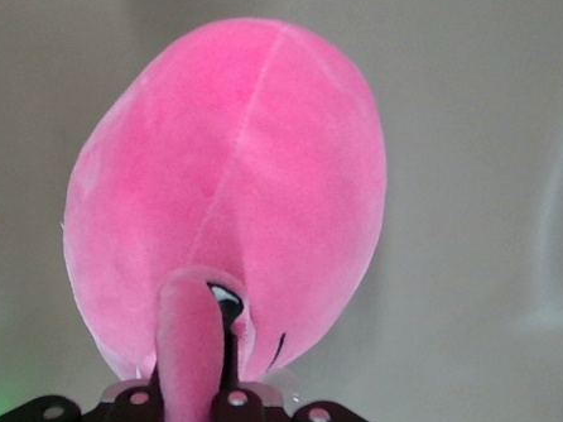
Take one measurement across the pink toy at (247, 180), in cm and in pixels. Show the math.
Real size ≈ 15.8 cm
Edges: (110, 363), (342, 56)
Size in the image = √((342 − 110)² + (363 − 56)²) = 385 px
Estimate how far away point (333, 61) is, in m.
0.21
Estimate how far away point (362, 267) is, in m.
0.20
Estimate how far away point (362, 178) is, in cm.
19.6
